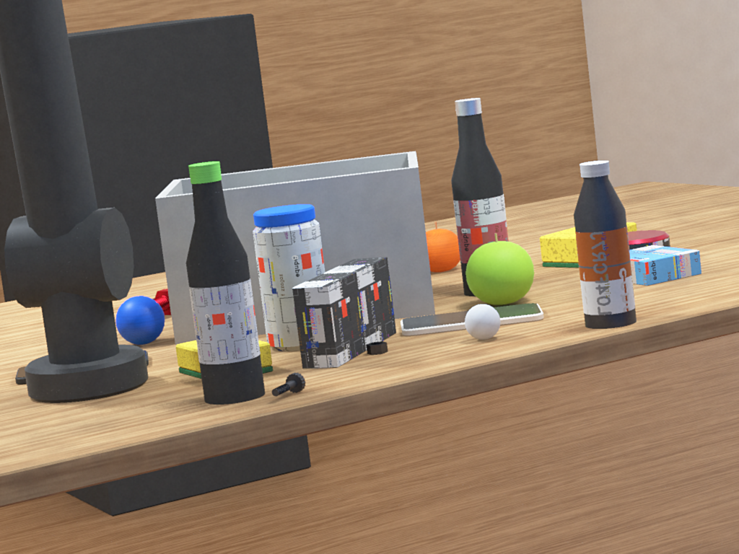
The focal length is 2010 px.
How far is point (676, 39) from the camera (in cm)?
674.1
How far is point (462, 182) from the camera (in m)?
2.363
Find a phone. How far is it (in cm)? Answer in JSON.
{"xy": [459, 319], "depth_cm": 220.0}
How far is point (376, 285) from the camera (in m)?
2.160
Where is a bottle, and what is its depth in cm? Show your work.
Pixel: (475, 187)
Opposite edges: (453, 199), (503, 193)
Size in pixels = sqrt((503 - 453)^2 + (199 - 193)^2) = 50 px
Actual size ≈ 6.0 cm
Distance from the camera = focal length * actual size / size in pixels = 2010 * 6.0 / 50 = 241.2 cm
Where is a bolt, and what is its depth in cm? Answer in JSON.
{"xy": [291, 384], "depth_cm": 194.0}
